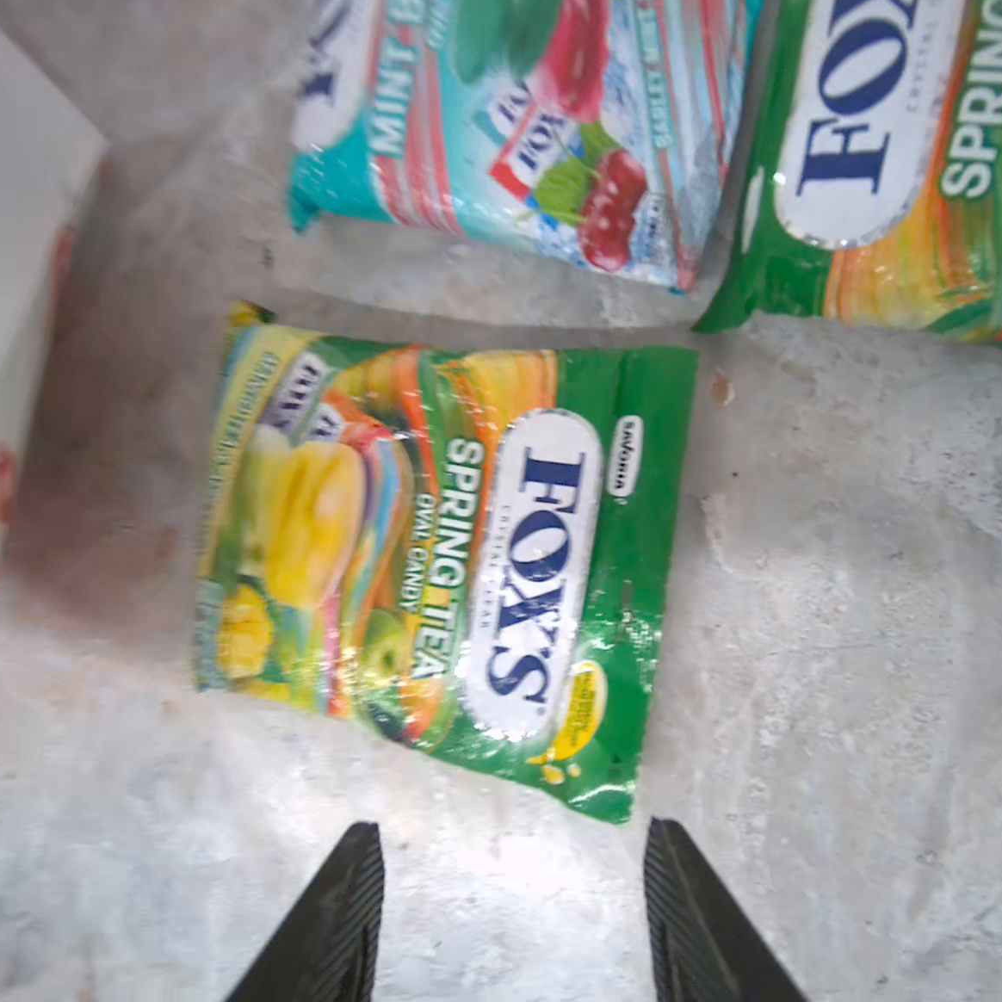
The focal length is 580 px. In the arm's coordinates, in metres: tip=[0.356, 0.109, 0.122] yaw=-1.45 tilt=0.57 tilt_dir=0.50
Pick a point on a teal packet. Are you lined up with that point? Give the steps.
Teal packet: pixel (519, 120)
Where the gripper would land: (570, 711)
Error right in the image ≈ -0.012 m
Error up in the image ≈ 0.170 m
Image right, in the arm's axes = (cos(yaw), sin(yaw)) = (cos(-1.45), sin(-1.45)) = (0.121, -0.993)
Image up, in the arm's axes = (-sin(yaw), cos(yaw)) = (0.993, 0.121)
Move = error right * image right + error up * image up = -0.012 * (0.121, -0.993) + 0.170 * (0.993, 0.121) = (0.167, 0.032) m
New position = tip + move = (0.356, 0.109) + (0.167, 0.032) = (0.523, 0.141) m
Distance to move = sqrt(0.167^2 + 0.032^2) = 0.170 m
Lined up (within 0.02 m)? 0.170 >= 0.02, so no
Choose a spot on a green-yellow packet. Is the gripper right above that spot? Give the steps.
Green-yellow packet: pixel (429, 577)
Where the gripper would land: (570, 711)
Error right in the image ≈ -0.044 m
Error up in the image ≈ 0.041 m
Image right, in the arm's axes = (cos(yaw), sin(yaw)) = (cos(-1.45), sin(-1.45)) = (0.121, -0.993)
Image up, in the arm's axes = (-sin(yaw), cos(yaw)) = (0.993, 0.121)
Move = error right * image right + error up * image up = -0.044 * (0.121, -0.993) + 0.041 * (0.993, 0.121) = (0.035, 0.049) m
New position = tip + move = (0.356, 0.109) + (0.035, 0.049) = (0.391, 0.158) m
Distance to move = sqrt(0.035^2 + 0.049^2) = 0.060 m
Lined up (within 0.02 m)? 0.060 >= 0.02, so no
